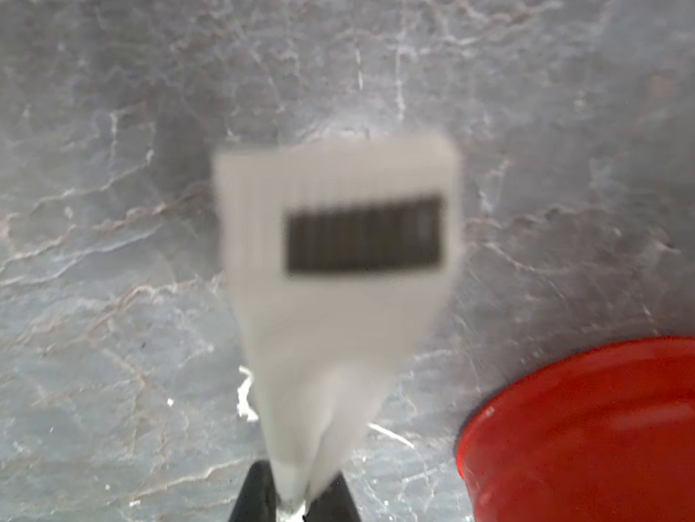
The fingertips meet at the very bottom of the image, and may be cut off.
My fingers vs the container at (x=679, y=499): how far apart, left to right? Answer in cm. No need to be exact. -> right 8
